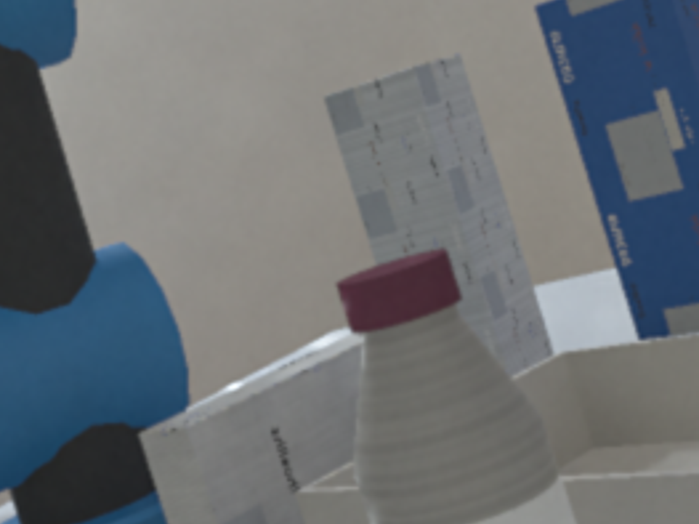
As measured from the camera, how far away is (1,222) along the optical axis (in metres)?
0.796

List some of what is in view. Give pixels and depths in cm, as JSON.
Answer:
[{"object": "box", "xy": [439, 198], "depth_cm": 90.7}]

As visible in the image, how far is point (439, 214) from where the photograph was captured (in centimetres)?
91.0

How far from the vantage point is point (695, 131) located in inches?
27.65

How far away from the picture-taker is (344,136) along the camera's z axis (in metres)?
0.929

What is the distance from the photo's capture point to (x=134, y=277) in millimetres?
831
